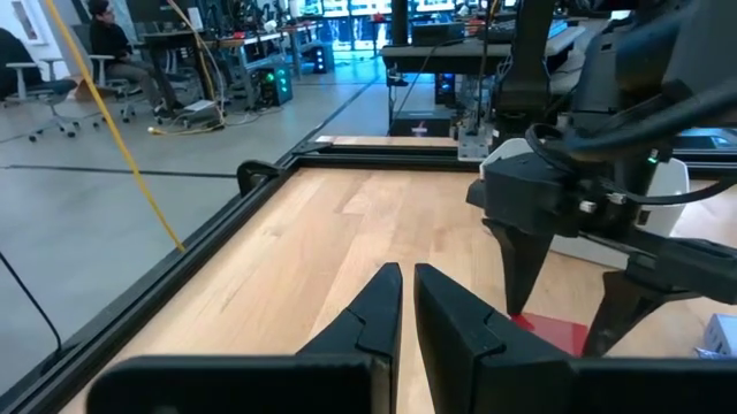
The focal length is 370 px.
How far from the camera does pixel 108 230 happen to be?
2191 mm

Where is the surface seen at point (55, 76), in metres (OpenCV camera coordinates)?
(-3.676, -1.557, 4.287)

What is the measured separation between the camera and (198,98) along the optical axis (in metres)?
4.279

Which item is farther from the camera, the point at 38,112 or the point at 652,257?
the point at 38,112

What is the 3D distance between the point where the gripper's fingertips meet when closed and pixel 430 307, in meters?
0.024

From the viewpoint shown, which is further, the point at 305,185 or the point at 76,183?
the point at 76,183

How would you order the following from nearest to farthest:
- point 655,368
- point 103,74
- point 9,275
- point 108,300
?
point 655,368
point 108,300
point 9,275
point 103,74

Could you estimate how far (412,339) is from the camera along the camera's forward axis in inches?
12.56

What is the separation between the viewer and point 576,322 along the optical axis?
32.4 cm

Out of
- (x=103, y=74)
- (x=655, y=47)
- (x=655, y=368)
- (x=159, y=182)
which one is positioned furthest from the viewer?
(x=103, y=74)

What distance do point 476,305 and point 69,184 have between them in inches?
143.50

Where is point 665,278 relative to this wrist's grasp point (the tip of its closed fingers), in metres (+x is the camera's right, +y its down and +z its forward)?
(0.140, 0.016, 0.079)

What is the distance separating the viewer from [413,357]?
0.304 m

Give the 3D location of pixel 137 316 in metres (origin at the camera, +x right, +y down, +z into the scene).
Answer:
(-0.218, 0.100, 0.344)

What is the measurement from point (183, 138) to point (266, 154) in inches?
44.78

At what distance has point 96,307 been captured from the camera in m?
1.601

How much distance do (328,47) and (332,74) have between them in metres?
0.458

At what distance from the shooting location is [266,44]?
4.490 m

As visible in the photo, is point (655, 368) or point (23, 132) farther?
point (23, 132)

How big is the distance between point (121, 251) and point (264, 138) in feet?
5.853

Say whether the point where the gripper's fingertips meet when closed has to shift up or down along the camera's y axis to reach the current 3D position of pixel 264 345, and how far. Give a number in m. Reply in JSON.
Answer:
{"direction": "down", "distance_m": 0.099}

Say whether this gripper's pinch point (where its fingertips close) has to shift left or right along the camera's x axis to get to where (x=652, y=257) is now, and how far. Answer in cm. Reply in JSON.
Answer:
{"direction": "right", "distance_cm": 13.9}

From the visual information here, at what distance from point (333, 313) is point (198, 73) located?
14.150ft

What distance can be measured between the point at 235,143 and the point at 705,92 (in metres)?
3.627

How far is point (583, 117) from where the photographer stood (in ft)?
0.757

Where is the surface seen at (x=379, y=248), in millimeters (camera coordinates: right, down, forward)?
(9, 46, 438)

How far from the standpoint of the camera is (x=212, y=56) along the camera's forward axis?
379.2 centimetres
